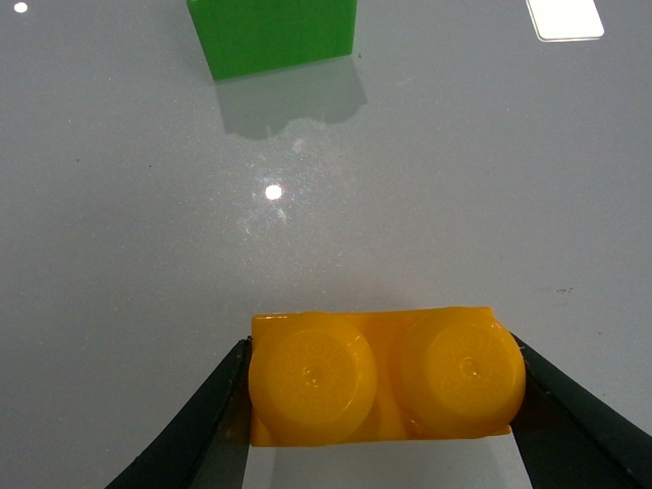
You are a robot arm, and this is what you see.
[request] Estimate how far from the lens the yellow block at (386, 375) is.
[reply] Close to 87 mm.
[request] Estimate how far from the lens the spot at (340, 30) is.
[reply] Close to 173 mm.
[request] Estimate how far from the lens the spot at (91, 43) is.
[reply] Close to 197 mm.
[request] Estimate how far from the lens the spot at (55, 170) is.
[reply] Close to 173 mm.
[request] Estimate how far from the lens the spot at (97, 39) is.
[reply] Close to 198 mm.
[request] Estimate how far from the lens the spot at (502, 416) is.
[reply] Close to 79 mm.
